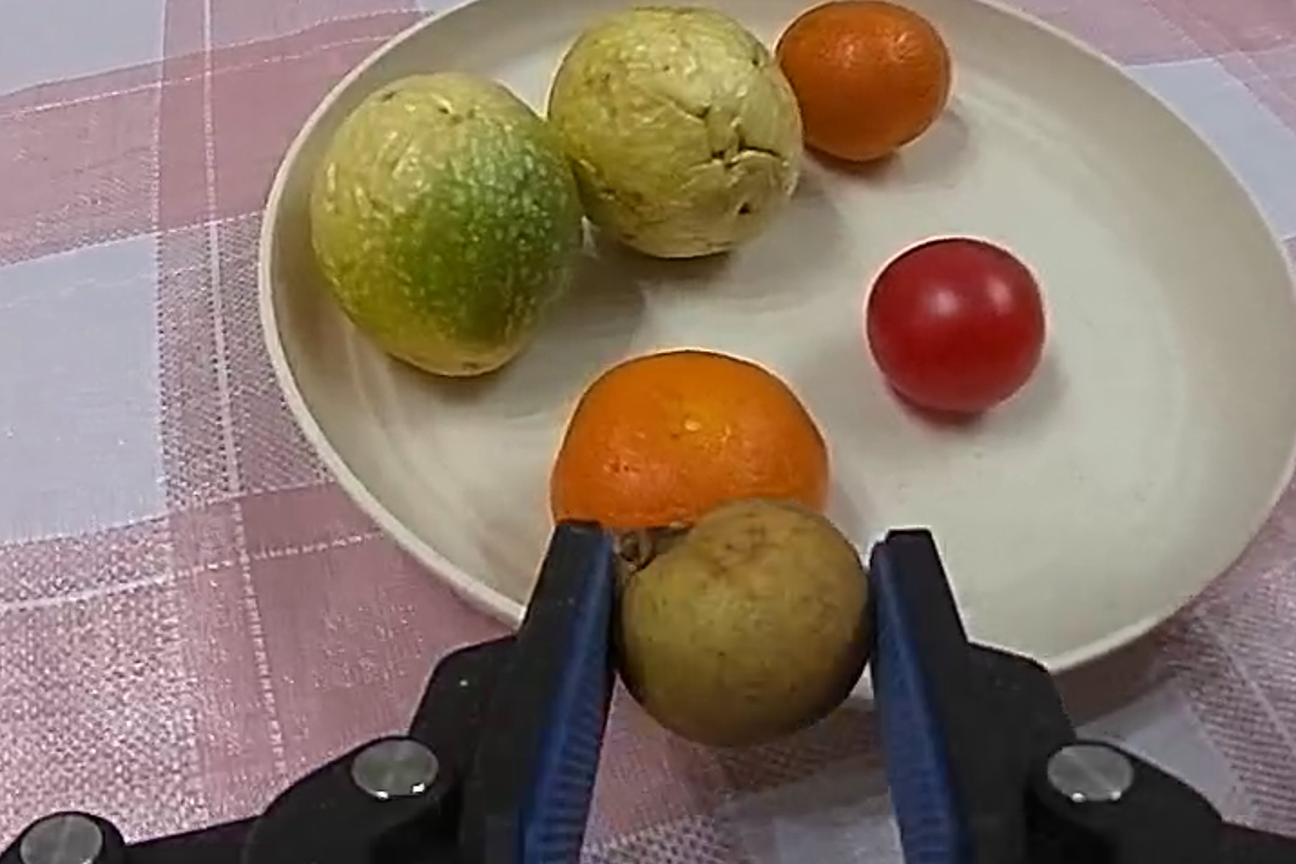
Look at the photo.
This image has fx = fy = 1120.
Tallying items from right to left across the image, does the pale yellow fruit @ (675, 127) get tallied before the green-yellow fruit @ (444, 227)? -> yes
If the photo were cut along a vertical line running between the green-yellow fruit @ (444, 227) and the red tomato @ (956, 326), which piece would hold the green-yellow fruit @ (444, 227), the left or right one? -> left
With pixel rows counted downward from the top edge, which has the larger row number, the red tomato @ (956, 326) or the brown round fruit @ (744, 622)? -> the brown round fruit
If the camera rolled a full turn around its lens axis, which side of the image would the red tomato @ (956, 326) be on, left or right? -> right
